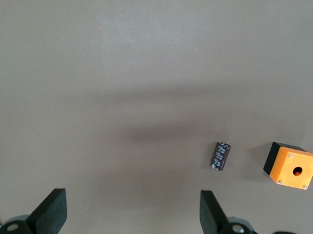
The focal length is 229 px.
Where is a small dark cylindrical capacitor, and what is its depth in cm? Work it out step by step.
Position in the image: (220, 156)
Opposite edges: (215, 169), (224, 143)
Apparent size = sqrt((224 - 215)^2 + (169 - 143)^2) = 28 px
True size ≈ 6.5 cm
Distance from the camera = focal length * true size / apparent size = 229 * 6.5 / 28 = 53.2 cm
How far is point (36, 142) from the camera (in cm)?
54.4
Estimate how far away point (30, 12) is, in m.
0.47
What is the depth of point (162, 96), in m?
0.52
